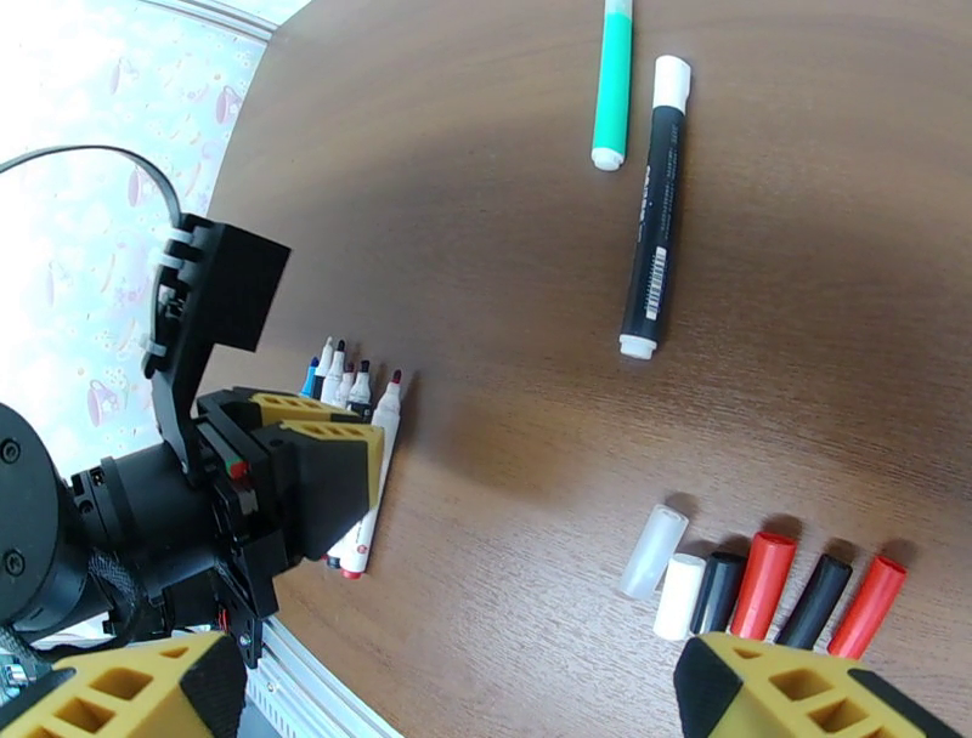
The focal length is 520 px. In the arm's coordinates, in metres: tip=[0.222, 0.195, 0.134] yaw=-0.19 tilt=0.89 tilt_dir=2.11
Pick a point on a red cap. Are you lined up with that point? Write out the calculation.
Red cap: pixel (770, 555)
Going straight down, the gripper lands at: (671, 569)
Error right in the image ≈ 0.039 m
Error up in the image ≈ 0.005 m
Image right, in the arm's axes = (cos(yaw), sin(yaw)) = (cos(-0.19), sin(-0.19)) = (0.982, -0.189)
Image up, in the arm's axes = (-sin(yaw), cos(yaw)) = (0.189, 0.982)
Move = error right × image right + error up × image up = 0.039 × (0.982, -0.189) + 0.005 × (0.189, 0.982) = (0.039, -0.002) m
New position = tip + move = (0.222, 0.195) + (0.039, -0.002) = (0.261, 0.193) m
Distance to move = √(0.039² + (-0.002)²) = 0.039 m
Lined up (within 0.02 m)? 0.039 ≥ 0.02, so no
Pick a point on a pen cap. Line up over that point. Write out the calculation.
Pen cap: pixel (662, 532)
Going straight down, the gripper lands at: (671, 569)
Error right in the image ≈ -0.006 m
Error up in the image ≈ 0.013 m
Image right, in the arm's axes = (cos(yaw), sin(yaw)) = (cos(-0.19), sin(-0.19)) = (0.982, -0.189)
Image up, in the arm's axes = (-sin(yaw), cos(yaw)) = (0.189, 0.982)
Move = error right × image right + error up × image up = -0.006 × (0.982, -0.189) + 0.013 × (0.189, 0.982) = (-0.003, 0.014) m
New position = tip + move = (0.222, 0.195) + (-0.003, 0.014) = (0.219, 0.209) m
Distance to move = √((-0.003)² + 0.014²) = 0.014 m
Lined up before moving (within 0.02 m)? 0.014 < 0.02, so yes
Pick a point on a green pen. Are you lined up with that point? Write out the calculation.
Green pen: pixel (609, 147)
Going straight down, the gripper lands at: (671, 569)
Error right in the image ≈ -0.009 m
Error up in the image ≈ 0.178 m
Image right, in the arm's axes = (cos(yaw), sin(yaw)) = (cos(-0.19), sin(-0.19)) = (0.982, -0.189)
Image up, in the arm's axes = (-sin(yaw), cos(yaw)) = (0.189, 0.982)
Move = error right × image right + error up × image up = -0.009 × (0.982, -0.189) + 0.178 × (0.189, 0.982) = (0.025, 0.176) m
New position = tip + move = (0.222, 0.195) + (0.025, 0.176) = (0.247, 0.371) m
Distance to move = √(0.025² + 0.176²) = 0.178 m
Lined up (within 0.02 m)? 0.178 ≥ 0.02, so no
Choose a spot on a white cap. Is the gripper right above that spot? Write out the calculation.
White cap: pixel (673, 75)
Going straight down, the gripper lands at: (671, 569)
Error right in the image ≈ 0.032 m
Error up in the image ≈ 0.207 m
Image right, in the arm's axes = (cos(yaw), sin(yaw)) = (cos(-0.19), sin(-0.19)) = (0.982, -0.189)
Image up, in the arm's axes = (-sin(yaw), cos(yaw)) = (0.189, 0.982)
Move = error right × image right + error up × image up = 0.032 × (0.982, -0.189) + 0.207 × (0.189, 0.982) = (0.071, 0.197) m
New position = tip + move = (0.222, 0.195) + (0.071, 0.197) = (0.293, 0.392) m
Distance to move = √(0.071² + 0.197²) = 0.209 m
Lined up (within 0.02 m)? 0.209 ≥ 0.02, so no
